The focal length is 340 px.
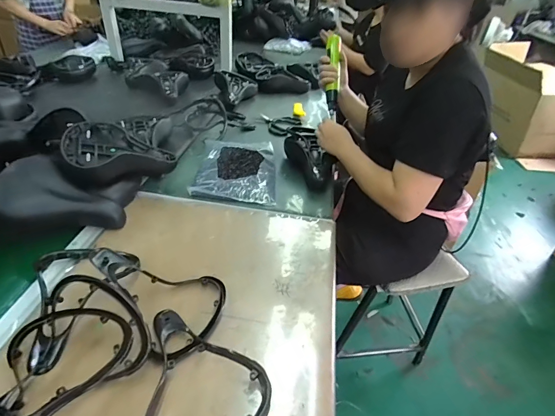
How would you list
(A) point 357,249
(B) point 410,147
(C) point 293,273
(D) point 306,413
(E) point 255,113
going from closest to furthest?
(D) point 306,413 < (C) point 293,273 < (B) point 410,147 < (A) point 357,249 < (E) point 255,113

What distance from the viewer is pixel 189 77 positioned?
1.400 metres

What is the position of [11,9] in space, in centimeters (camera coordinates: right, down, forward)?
(-135.6, -101.5, 174.9)

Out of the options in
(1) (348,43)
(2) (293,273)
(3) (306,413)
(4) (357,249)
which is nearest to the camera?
(3) (306,413)

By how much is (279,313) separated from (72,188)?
50.4 cm

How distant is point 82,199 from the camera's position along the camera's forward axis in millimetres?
715

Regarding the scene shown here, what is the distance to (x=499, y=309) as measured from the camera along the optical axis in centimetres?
161.4

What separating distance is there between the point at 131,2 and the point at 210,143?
2.995 feet

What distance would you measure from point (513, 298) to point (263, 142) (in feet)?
4.899

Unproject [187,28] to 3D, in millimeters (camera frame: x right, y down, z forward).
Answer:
(-449, -895, 1707)

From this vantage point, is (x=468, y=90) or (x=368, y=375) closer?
(x=468, y=90)

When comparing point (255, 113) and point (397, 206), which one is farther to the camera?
point (255, 113)

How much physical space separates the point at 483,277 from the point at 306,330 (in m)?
1.558

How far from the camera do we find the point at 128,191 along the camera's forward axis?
83.2 centimetres

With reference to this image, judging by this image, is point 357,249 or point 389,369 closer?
point 357,249

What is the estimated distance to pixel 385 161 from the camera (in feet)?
2.684

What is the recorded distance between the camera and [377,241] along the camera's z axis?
0.879 metres

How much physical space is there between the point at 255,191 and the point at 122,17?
1.659m

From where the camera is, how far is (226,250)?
0.717m

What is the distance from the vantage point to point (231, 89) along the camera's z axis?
137.3 centimetres

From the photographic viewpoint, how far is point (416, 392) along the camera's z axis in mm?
1246

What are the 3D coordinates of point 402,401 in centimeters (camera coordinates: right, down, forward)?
(44.2, 68.7, 121.7)

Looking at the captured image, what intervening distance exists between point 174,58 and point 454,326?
5.608 ft
